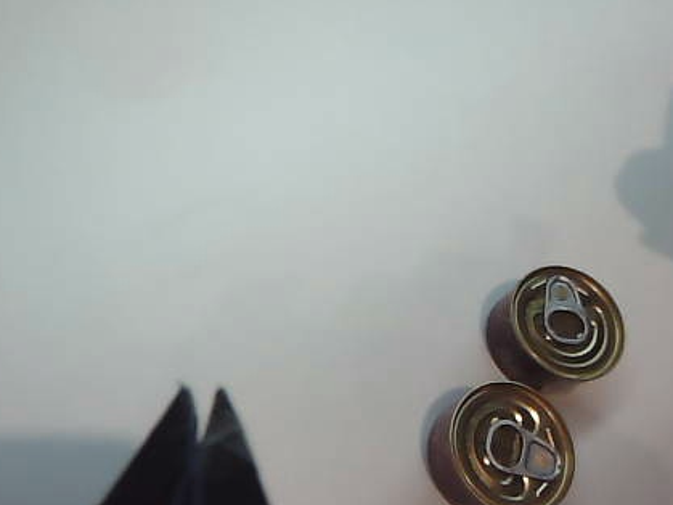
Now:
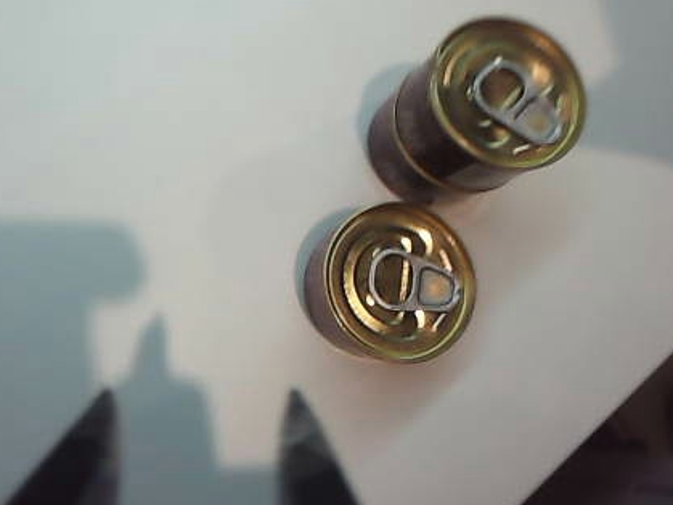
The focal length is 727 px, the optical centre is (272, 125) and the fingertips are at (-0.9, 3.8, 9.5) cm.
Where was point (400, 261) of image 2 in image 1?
[513, 432]
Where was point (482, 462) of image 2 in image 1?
out of view
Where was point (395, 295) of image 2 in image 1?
[507, 459]
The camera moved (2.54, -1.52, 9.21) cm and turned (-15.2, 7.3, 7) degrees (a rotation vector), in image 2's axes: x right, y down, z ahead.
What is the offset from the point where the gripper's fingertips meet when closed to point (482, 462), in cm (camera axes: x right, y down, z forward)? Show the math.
In image 1: out of view, so can't triangulate
Depth by eye ≈ 27.3 cm
Right of the camera ≈ 7.8 cm
Down from the camera ≈ 12.5 cm
Offset = (right, down, depth) - fingertips = (7.8, 12.5, 27.3) - (-0.9, 3.8, 9.5) = (8.7, 8.7, 17.8) cm
Between the fingers? no
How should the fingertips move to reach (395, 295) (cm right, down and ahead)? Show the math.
In image 1: (507, 459)
Lens distortion: small
Without the rotation = (507, 459) rotated by (15.2, -7.3, -7) degrees = (418, 218)
Disparity in y = 218 - 295 = -77 px
Pixels from centre = 218 - 125 = 93 px
Depth = (focal length * move down - pixels from centre * move ahead) / disparity = (727 * (-1.52) - 93 * 9.21) / (-77) = (-1105.04 - 856.53) / (-77) = -1961.57 / (-77) = 25.5 cm
Right of the camera = (x - centre x) * depth / focal length = (395 - 272) * 25.5 / 727 = 4.3 cm
Down from the camera = (y - centre y) * depth / focal length = (295 - 125) * 25.5 / 727 = 6.0 cm
Offset = (right, down, depth) - fingertips = (4.3, 6.0, 25.5) - (-0.9, 3.8, 9.5) = (5.2, 2.2, 16.0) cm
Between the fingers? no
